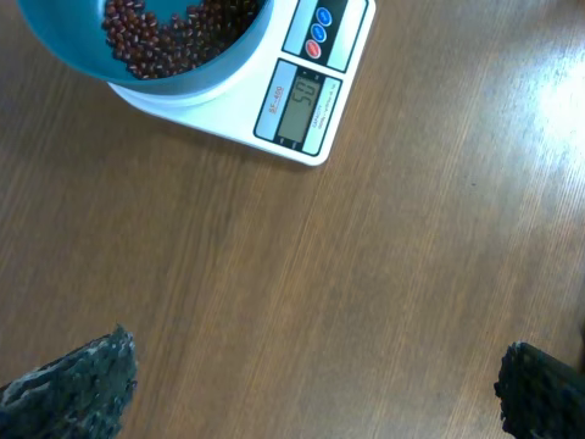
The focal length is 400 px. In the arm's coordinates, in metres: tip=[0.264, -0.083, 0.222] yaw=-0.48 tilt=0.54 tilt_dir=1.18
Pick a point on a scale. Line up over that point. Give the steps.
Scale: pixel (272, 109)
Going straight down, the gripper lands at: (336, 283)
Error right in the image: about -0.053 m
Error up in the image: about 0.140 m
Image right, in the arm's axes = (cos(yaw), sin(yaw)) = (cos(-0.48), sin(-0.48)) = (0.887, -0.462)
Image up, in the arm's axes = (-sin(yaw), cos(yaw)) = (0.462, 0.887)
Move = error right * image right + error up * image up = -0.053 * (0.887, -0.462) + 0.140 * (0.462, 0.887) = (0.018, 0.149) m
New position = tip + move = (0.264, -0.083) + (0.018, 0.149) = (0.282, 0.066) m
Length of the move = sqrt(0.018^2 + 0.149^2) = 0.150 m
Lined up already (within 0.02 m)? 0.150 >= 0.02, so no
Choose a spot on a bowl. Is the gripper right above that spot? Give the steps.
Bowl: pixel (63, 20)
Going straight down, the gripper lands at: (336, 283)
Error right in the image: about -0.190 m
Error up in the image: about 0.184 m
Image right, in the arm's axes = (cos(yaw), sin(yaw)) = (cos(-0.48), sin(-0.48)) = (0.887, -0.462)
Image up, in the arm's axes = (-sin(yaw), cos(yaw)) = (0.462, 0.887)
Move = error right * image right + error up * image up = -0.190 * (0.887, -0.462) + 0.184 * (0.462, 0.887) = (-0.084, 0.251) m
New position = tip + move = (0.264, -0.083) + (-0.084, 0.251) = (0.180, 0.168) m
Length of the move = sqrt((-0.084)^2 + 0.251^2) = 0.265 m
Lined up (within 0.02 m)? 0.265 >= 0.02, so no
